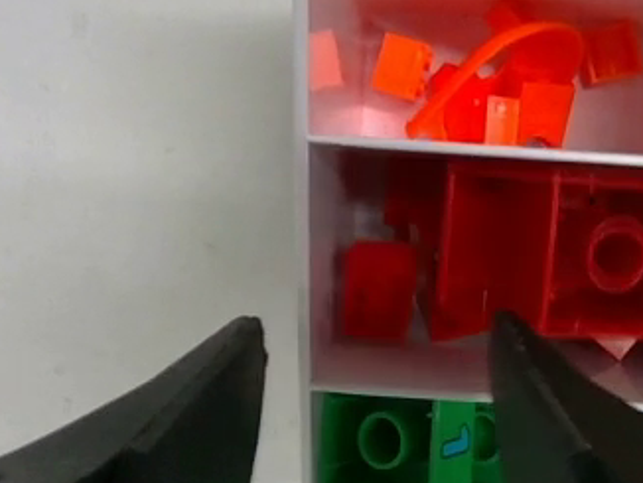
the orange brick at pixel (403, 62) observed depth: 22 centimetres
